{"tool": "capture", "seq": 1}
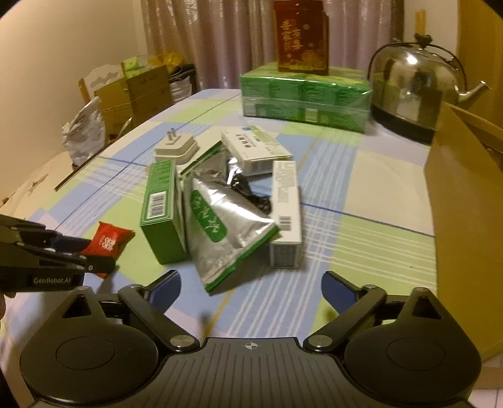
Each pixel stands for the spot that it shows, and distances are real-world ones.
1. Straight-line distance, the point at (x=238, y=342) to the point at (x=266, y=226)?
~13.9 centimeters
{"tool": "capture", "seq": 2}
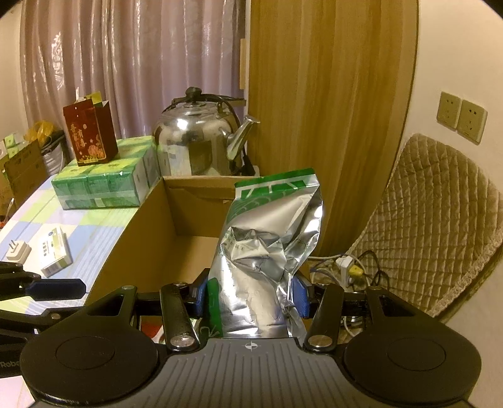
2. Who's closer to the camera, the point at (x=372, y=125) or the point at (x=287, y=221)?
the point at (x=287, y=221)
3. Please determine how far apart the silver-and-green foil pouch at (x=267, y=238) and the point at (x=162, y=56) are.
~150.4 centimeters
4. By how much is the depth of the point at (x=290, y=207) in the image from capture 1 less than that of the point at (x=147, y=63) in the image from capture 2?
89.6 centimeters
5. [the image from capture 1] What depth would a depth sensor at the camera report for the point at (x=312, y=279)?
~20.1 centimeters
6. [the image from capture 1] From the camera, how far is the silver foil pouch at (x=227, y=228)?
~20.4 centimeters
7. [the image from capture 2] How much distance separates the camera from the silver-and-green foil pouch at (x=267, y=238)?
~12.6 centimeters
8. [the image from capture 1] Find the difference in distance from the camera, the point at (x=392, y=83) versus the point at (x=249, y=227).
~17.4 centimeters
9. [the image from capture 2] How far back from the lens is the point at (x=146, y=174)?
~53.1 centimeters
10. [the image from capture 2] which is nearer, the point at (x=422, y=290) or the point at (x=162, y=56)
the point at (x=422, y=290)
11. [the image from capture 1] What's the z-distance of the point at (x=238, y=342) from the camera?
~5.5 centimeters
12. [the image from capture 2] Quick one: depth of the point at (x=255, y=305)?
~10.0 centimeters
